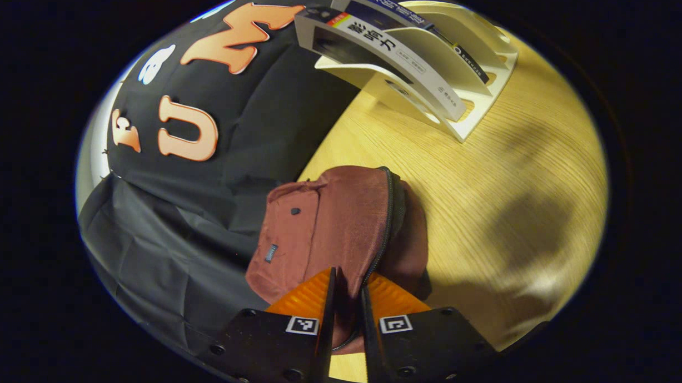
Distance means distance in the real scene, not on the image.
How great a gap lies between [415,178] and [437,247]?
0.346 ft

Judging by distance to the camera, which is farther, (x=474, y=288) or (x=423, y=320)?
(x=474, y=288)

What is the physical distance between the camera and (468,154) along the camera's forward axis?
162 mm

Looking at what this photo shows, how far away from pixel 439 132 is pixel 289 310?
10.48 inches

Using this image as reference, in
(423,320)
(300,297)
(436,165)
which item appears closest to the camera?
(423,320)

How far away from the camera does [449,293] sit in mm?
121

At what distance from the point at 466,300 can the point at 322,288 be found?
0.446ft

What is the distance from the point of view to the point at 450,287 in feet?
0.41

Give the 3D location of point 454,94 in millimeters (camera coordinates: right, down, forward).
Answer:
(133, -130, 146)

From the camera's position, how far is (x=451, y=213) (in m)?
0.16

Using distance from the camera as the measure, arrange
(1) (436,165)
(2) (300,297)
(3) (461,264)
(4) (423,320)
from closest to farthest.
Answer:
(4) (423,320), (2) (300,297), (3) (461,264), (1) (436,165)

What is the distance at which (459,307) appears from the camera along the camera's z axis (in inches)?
4.08

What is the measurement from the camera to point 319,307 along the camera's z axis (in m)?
0.08

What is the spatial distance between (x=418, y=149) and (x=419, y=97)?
0.385ft

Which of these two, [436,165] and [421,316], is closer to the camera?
[421,316]

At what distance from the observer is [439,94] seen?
146 millimetres

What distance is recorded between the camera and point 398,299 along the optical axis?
0.08 meters

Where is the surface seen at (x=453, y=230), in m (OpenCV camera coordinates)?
(0.114, 0.044, 0.152)

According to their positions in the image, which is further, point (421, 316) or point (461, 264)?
point (461, 264)

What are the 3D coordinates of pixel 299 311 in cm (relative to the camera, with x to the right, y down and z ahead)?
(-2.2, 7.2, 7.2)

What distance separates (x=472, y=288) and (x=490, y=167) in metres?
0.14

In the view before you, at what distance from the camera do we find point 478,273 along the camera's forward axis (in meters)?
0.11

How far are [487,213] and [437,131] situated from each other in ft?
0.47
